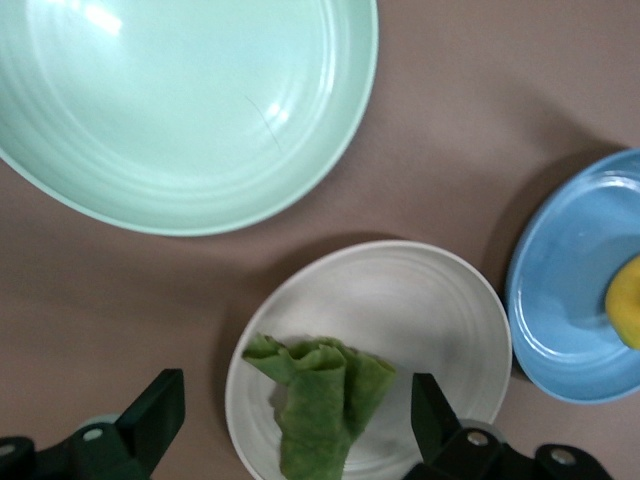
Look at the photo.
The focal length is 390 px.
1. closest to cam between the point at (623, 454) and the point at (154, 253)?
The point at (154, 253).
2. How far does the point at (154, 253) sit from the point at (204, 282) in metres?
Approx. 0.033m.
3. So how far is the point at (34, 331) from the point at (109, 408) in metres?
Approx. 0.065m.
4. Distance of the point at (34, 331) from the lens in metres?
Approx. 0.218m.
